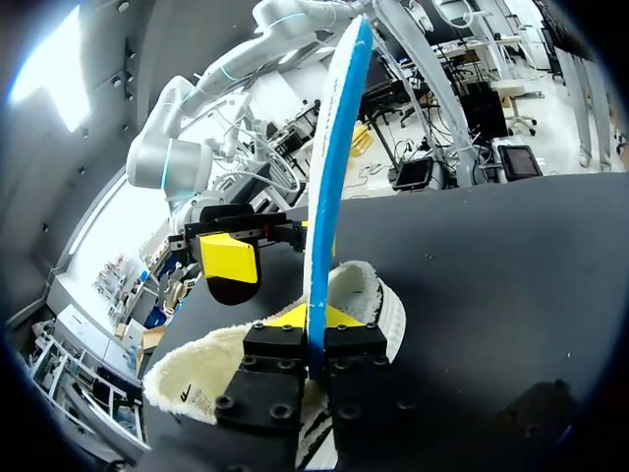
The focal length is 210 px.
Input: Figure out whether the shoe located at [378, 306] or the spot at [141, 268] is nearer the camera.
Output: the shoe located at [378, 306]
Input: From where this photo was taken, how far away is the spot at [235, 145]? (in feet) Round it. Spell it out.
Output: four feet
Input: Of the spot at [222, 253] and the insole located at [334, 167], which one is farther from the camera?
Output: the spot at [222, 253]
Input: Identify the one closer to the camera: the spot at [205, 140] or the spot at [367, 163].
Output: the spot at [205, 140]
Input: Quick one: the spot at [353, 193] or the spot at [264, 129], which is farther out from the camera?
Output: the spot at [353, 193]
